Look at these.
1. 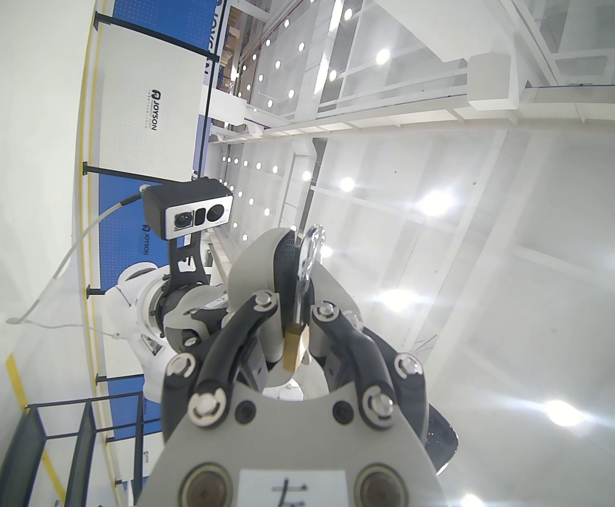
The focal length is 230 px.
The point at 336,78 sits 5.02 metres from the camera.
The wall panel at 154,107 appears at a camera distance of 2.32 metres.
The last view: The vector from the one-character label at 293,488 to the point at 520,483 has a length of 5.30 metres.
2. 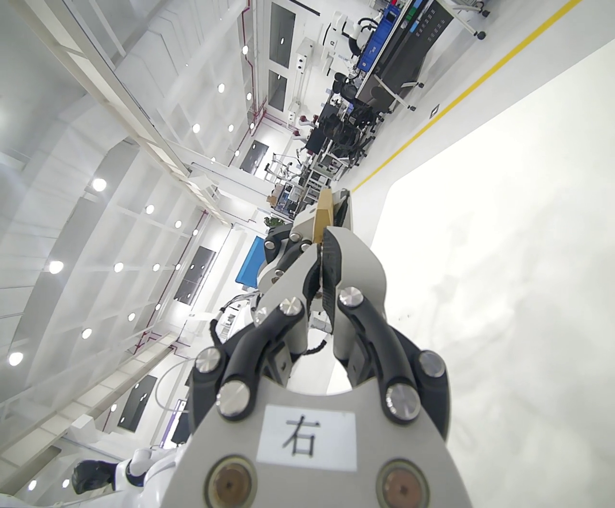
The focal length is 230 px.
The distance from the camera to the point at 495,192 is 0.30 metres.
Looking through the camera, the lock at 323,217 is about 0.14 metres away.
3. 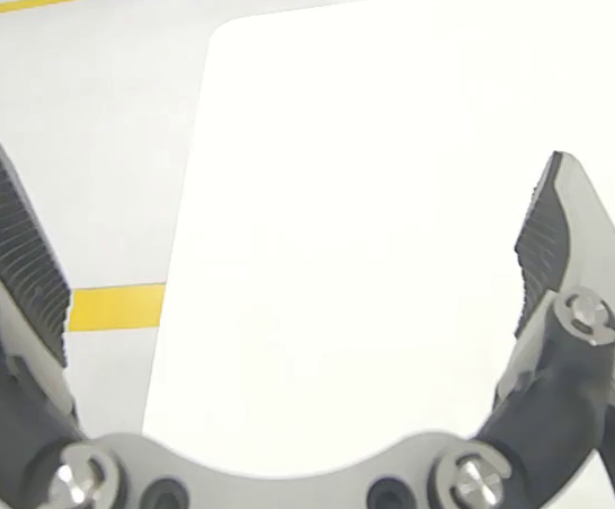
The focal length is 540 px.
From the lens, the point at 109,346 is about 1.12 metres away.
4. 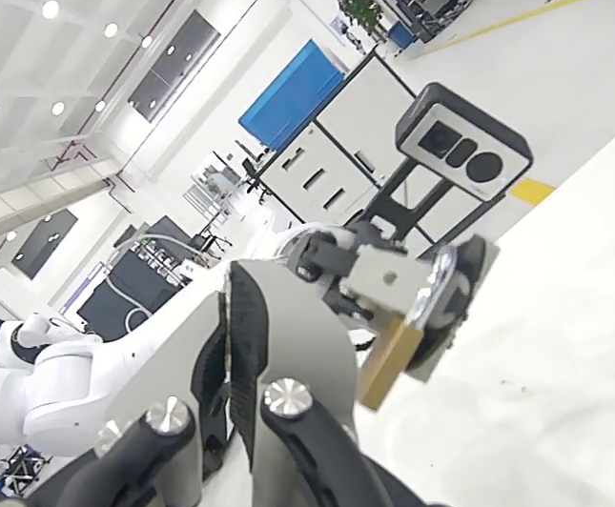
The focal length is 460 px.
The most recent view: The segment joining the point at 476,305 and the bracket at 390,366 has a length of 0.40 metres.
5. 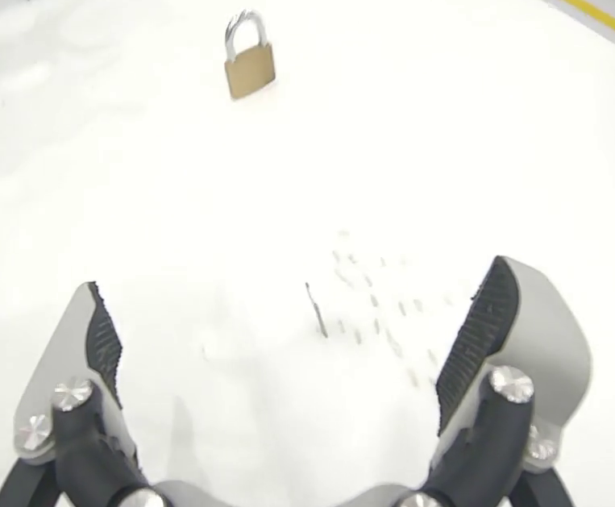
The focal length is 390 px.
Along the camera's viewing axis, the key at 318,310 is 0.22 metres out.
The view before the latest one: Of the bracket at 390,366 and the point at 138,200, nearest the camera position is the bracket at 390,366.
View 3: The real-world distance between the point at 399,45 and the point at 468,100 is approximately 0.09 metres.
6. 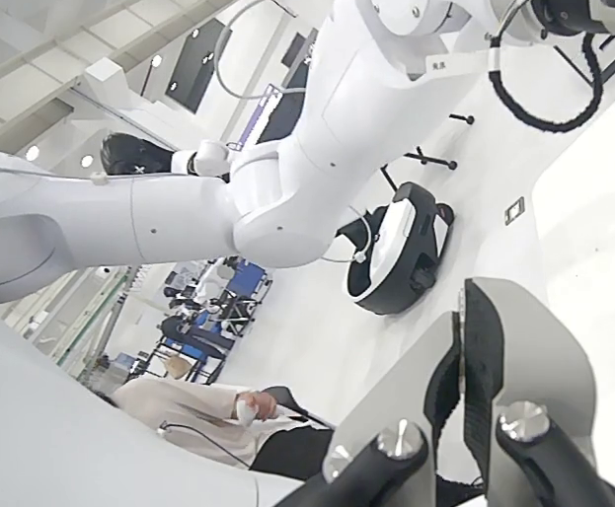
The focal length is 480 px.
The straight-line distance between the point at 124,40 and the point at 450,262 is 4.13 metres.
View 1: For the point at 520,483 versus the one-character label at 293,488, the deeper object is the point at 520,483.
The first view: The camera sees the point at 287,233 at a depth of 0.12 metres.
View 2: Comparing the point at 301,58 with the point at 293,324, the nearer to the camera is the point at 293,324.
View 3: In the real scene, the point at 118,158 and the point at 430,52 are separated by 1.20 metres, point to point.
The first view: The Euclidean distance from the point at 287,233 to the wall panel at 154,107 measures 3.08 metres.
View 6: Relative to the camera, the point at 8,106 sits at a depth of 4.12 metres.
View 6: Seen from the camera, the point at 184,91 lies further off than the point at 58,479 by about 5.04 metres.
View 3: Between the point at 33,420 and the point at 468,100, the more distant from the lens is the point at 468,100.
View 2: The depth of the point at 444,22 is 2.07 metres.
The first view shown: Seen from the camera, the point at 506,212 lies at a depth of 3.34 metres.
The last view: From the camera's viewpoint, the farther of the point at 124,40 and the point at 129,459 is the point at 124,40.
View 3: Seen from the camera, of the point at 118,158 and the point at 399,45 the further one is the point at 118,158.
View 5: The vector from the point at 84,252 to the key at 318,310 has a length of 0.16 metres.
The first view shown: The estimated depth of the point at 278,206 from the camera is 7.14 metres.
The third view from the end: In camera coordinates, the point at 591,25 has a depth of 2.81 metres.
